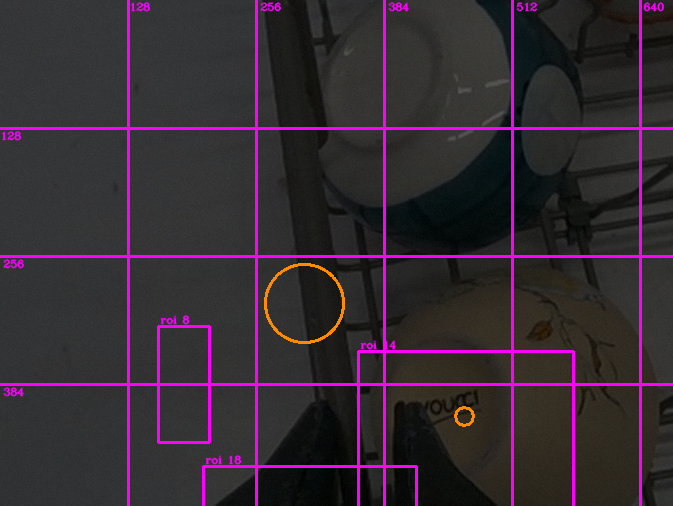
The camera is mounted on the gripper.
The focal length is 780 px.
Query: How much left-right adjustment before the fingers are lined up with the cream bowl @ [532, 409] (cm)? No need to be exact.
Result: right by 5
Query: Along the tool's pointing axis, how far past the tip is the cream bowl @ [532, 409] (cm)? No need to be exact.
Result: 6
